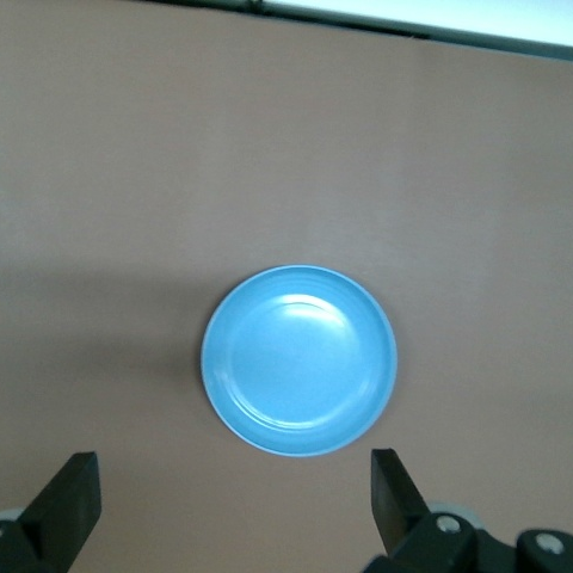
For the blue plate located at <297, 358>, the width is 0.199 m.
